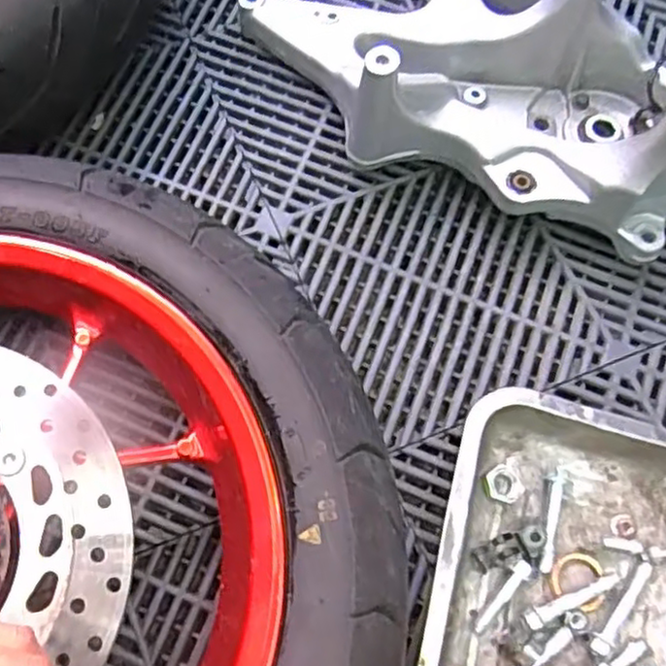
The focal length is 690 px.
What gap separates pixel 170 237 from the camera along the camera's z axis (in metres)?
0.412

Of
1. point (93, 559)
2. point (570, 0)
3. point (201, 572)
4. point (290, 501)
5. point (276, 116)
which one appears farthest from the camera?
point (276, 116)

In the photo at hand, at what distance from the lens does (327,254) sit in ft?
1.800

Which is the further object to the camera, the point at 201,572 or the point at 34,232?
the point at 201,572

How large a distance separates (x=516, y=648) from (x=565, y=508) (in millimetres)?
103

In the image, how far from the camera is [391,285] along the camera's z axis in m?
0.550

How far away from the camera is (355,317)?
1.764ft

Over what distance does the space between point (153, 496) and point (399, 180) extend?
318mm

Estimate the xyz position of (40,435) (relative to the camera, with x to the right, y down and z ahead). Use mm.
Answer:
(-156, 55, 348)

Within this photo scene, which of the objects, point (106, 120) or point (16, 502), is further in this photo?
point (106, 120)

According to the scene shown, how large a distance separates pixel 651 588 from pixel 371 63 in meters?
0.397

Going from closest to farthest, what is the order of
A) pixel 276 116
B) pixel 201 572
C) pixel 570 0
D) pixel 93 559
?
1. pixel 93 559
2. pixel 201 572
3. pixel 570 0
4. pixel 276 116

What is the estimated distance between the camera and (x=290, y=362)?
1.300 ft

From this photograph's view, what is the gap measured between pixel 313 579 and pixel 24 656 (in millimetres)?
163

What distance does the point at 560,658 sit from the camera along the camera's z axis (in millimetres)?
473

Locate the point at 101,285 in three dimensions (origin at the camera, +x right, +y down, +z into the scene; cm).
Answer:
(-14.4, -2.9, 41.0)

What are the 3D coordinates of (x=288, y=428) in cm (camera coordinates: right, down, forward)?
(-2.6, 5.4, 38.7)

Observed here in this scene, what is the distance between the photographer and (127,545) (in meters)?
0.341

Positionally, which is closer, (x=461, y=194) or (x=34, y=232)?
(x=34, y=232)

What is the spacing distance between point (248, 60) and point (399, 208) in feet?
0.617

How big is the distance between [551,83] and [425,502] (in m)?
0.359

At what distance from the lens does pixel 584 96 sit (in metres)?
0.593

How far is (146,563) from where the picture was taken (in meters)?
0.456
